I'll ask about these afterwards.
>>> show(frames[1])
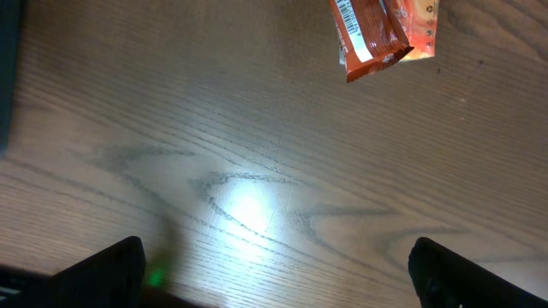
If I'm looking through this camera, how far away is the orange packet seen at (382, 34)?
~19.8 cm
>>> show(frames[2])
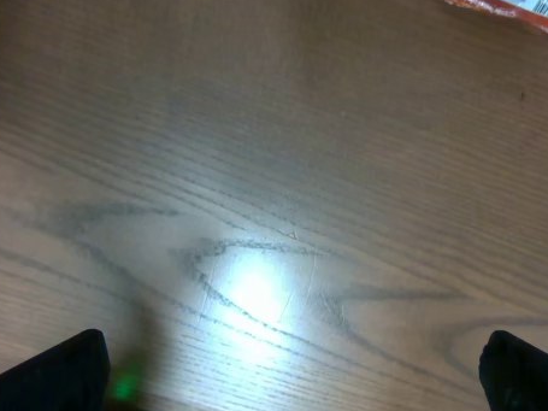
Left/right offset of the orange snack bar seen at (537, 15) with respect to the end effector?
right 13.9 cm
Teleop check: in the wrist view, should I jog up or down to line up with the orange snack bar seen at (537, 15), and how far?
up 7.7 cm
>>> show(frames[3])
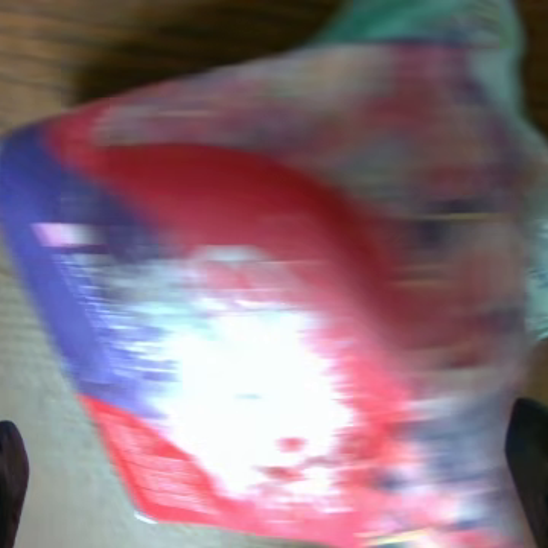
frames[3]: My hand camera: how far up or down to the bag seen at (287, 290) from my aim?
up 2.6 cm
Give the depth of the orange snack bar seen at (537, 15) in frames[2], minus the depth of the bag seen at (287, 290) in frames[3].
11.8 cm
